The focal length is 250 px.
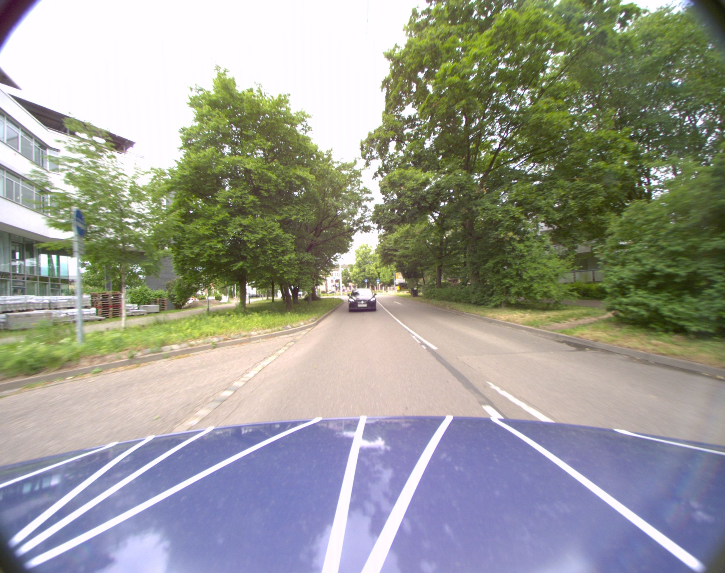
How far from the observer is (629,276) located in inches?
245

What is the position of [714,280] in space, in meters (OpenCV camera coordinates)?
(6.60, -0.17, 4.79)

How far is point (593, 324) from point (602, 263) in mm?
2554

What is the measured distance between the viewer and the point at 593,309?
1307 centimetres

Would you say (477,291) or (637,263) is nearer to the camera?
(637,263)

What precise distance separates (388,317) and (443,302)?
6.88m

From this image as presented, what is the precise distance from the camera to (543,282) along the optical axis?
37.9 feet

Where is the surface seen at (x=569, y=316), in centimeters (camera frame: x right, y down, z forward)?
(799, 106, 992)

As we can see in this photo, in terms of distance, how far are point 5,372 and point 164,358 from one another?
208 cm

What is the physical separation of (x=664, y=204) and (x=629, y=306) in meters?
2.31

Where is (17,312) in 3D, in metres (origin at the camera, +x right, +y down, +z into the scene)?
(-16.57, 1.11, 12.19)

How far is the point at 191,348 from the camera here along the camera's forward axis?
20.6ft

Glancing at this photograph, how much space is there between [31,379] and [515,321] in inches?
491

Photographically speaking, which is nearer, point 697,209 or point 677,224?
point 697,209

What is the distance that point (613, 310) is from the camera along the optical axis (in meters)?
6.61

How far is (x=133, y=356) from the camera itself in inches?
212

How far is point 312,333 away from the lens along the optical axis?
9639 millimetres

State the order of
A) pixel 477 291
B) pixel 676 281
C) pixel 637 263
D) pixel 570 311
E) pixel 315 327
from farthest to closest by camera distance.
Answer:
1. pixel 477 291
2. pixel 570 311
3. pixel 315 327
4. pixel 637 263
5. pixel 676 281

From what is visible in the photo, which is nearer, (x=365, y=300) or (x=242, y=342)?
(x=242, y=342)

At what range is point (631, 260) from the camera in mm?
6356

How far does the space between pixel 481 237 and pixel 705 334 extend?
8159mm

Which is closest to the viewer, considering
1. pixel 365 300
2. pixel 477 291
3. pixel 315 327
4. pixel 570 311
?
pixel 315 327

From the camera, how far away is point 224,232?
10.8m
